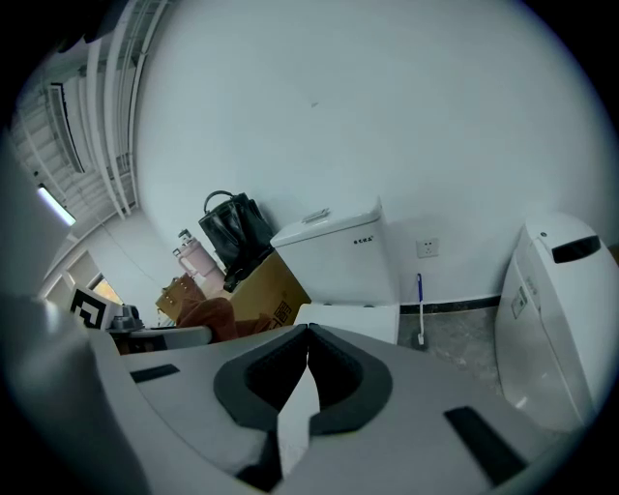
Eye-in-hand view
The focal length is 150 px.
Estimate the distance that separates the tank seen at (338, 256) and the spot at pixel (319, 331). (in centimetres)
31.1 centimetres
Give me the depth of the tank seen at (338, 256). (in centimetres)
39.8 centimetres
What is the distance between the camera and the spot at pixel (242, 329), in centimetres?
19.1 centimetres
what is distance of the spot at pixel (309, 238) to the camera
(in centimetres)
40.3 centimetres
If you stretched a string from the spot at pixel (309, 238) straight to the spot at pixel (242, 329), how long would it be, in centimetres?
27.8 centimetres
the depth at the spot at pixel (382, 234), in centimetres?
32.0 centimetres
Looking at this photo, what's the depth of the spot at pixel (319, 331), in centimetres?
9.8 centimetres
